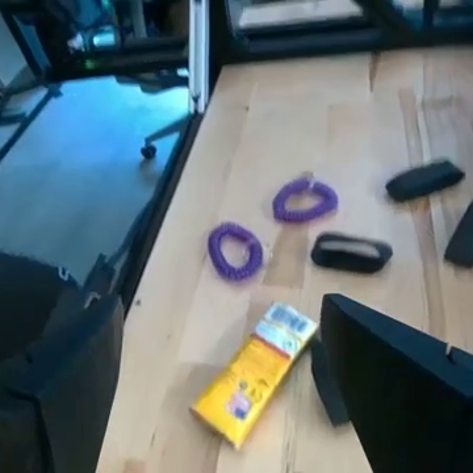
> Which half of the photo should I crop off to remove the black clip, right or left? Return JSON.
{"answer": "right"}
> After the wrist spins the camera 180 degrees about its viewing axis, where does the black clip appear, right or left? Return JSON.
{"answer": "left"}
